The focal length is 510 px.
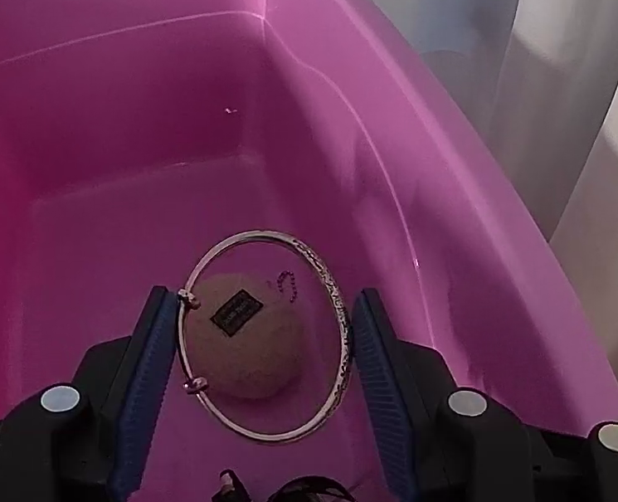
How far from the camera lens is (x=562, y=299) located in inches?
4.35

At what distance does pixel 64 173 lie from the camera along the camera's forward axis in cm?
35.0

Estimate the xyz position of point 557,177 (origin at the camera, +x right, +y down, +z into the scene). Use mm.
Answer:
(133, -35, 247)

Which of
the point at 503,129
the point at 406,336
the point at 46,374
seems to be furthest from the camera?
the point at 46,374

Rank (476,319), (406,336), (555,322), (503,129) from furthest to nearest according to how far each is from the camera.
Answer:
(503,129) → (406,336) → (476,319) → (555,322)

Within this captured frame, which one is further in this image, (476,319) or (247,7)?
(247,7)

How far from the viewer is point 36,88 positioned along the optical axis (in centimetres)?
29.2

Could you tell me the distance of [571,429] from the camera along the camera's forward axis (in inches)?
3.82

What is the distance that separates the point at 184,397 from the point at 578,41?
27.2 cm

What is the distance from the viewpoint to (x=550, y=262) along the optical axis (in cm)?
11.6

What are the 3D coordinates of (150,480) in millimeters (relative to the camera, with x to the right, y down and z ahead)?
(-84, 129, 252)

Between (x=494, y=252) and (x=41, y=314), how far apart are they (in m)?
0.293

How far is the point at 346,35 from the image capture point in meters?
0.187

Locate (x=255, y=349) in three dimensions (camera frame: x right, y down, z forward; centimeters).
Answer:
(-2.6, 5.1, 25.7)

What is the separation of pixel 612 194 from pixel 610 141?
21mm

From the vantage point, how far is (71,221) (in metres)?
0.348

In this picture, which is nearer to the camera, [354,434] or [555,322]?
[555,322]

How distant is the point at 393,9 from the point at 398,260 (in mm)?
201

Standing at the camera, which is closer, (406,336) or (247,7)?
(406,336)

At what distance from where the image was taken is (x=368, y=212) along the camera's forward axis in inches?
8.20

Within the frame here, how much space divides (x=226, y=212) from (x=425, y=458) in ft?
0.979

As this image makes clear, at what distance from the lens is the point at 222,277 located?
27.7 cm
